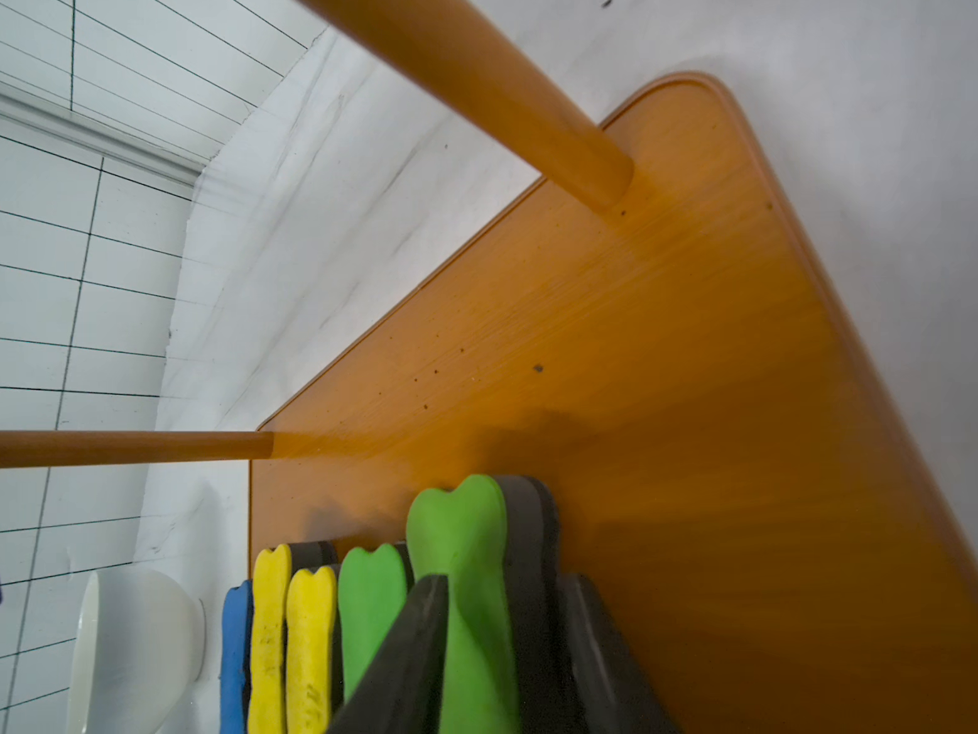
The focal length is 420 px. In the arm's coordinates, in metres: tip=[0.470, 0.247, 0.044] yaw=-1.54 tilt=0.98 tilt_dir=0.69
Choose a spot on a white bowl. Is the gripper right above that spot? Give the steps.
White bowl: at (139, 643)
Spot straight below the gripper: (505, 598)
Offset right in the image ≈ -0.313 m
Offset up in the image ≈ -0.076 m
Image right, in the arm's axes = (cos(yaw), sin(yaw)) = (cos(-1.54), sin(-1.54)) = (0.031, -1.000)
Image up, in the arm's axes = (-sin(yaw), cos(yaw)) = (1.000, 0.031)
Move = offset right · image right + offset up · image up = -0.313 · (0.031, -1.000) + (-0.076) · (1.000, 0.031) = (-0.086, 0.311) m
Goal = tip + move = (0.470, 0.247) + (-0.086, 0.311) = (0.384, 0.558) m
Length of the move = √((-0.086)² + 0.311²) = 0.323 m
Lined up (within 0.02 m)? 0.323 ≥ 0.02, so no
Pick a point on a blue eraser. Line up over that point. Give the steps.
Blue eraser: at (236, 609)
Spot straight below the gripper: (505, 598)
Offset right in the image ≈ -0.168 m
Offset up in the image ≈ -0.033 m
Image right, in the arm's axes = (cos(yaw), sin(yaw)) = (cos(-1.54), sin(-1.54)) = (0.031, -1.000)
Image up, in the arm's axes = (-sin(yaw), cos(yaw)) = (1.000, 0.031)
Move = offset right · image right + offset up · image up = -0.168 · (0.031, -1.000) + (-0.033) · (1.000, 0.031) = (-0.038, 0.167) m
Goal = tip + move = (0.470, 0.247) + (-0.038, 0.167) = (0.432, 0.414) m
Length of the move = √((-0.038)² + 0.167²) = 0.171 m
Lined up before moving (within 0.02 m)? 0.171 ≥ 0.02, so no
